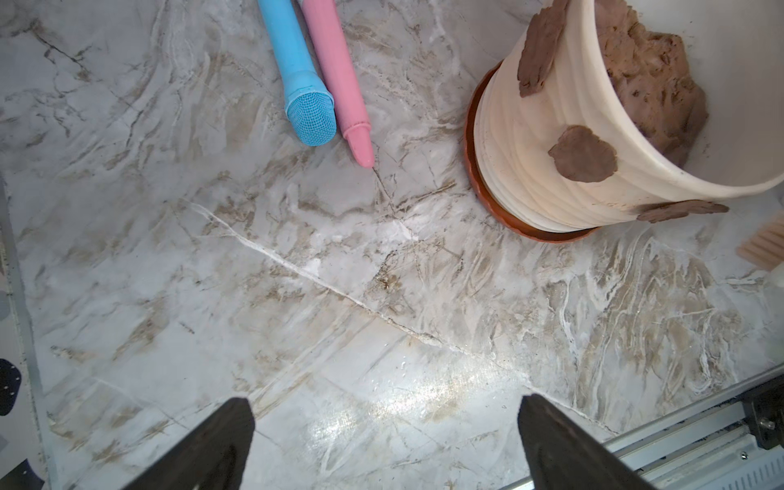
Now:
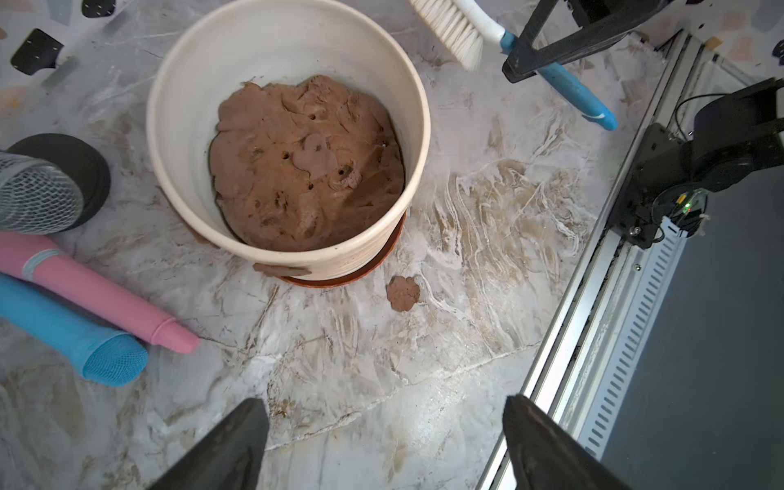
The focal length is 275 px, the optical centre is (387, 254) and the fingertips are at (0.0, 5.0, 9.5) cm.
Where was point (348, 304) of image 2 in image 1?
[496, 251]
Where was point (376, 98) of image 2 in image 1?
[706, 98]
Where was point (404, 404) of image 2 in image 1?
[479, 373]
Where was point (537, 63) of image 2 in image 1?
out of view
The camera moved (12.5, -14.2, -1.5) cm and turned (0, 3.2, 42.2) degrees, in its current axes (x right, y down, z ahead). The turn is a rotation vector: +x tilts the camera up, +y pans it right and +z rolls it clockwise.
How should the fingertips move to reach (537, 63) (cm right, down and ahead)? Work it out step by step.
Match in image 1: out of view, so can't triangulate
Depth by eye: about 19.2 cm
Right of the camera: about 10.6 cm
Down from the camera: about -12.6 cm
Offset = (right, down, depth) - fingertips = (10.6, -12.6, 19.2) - (0.0, 5.0, 9.5) = (10.6, -17.6, 9.7) cm
Is that point where the fingertips would close? no
